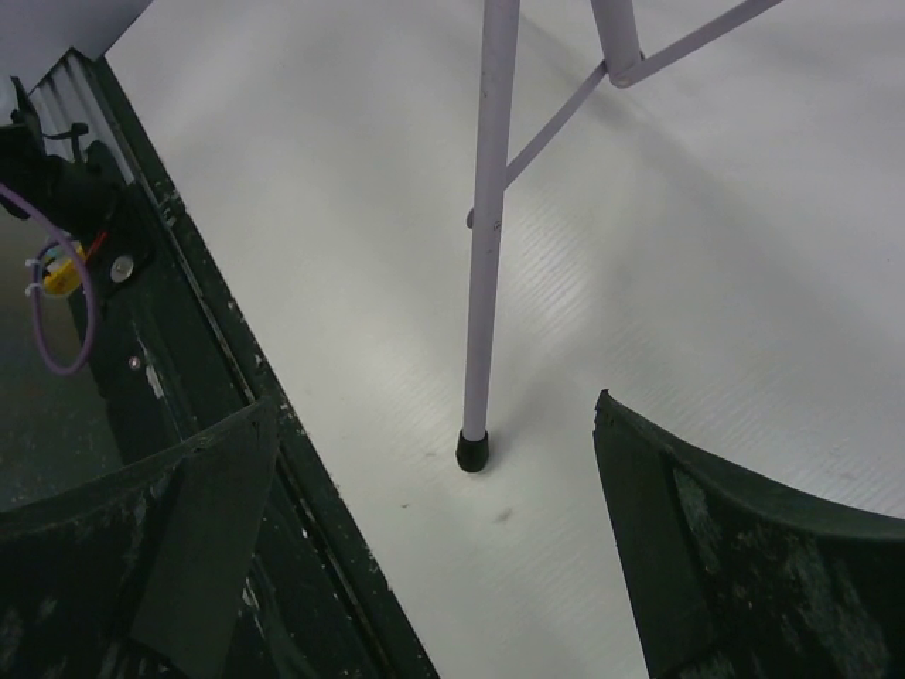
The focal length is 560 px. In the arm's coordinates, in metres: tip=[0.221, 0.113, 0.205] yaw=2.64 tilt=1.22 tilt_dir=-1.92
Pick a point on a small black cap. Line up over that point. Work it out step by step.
Small black cap: pixel (473, 453)
Spot straight below the gripper: (574, 473)
Gap right in the picture ≈ -0.056 m
Gap up in the picture ≈ 0.013 m
Picture right, in the arm's axes = (cos(yaw), sin(yaw)) = (cos(2.64), sin(2.64)) = (-0.877, 0.481)
Picture up, in the arm's axes = (-sin(yaw), cos(yaw)) = (-0.481, -0.877)
Move = gap right × picture right + gap up × picture up = -0.056 × (-0.877, 0.481) + 0.013 × (-0.481, -0.877) = (0.043, -0.038) m
Goal = tip + move = (0.221, 0.113) + (0.043, -0.038) = (0.264, 0.075) m
Length of the move = √(0.043² + (-0.038)²) = 0.057 m
Lined up before the move (within 0.02 m)? 0.057 ≥ 0.02, so no
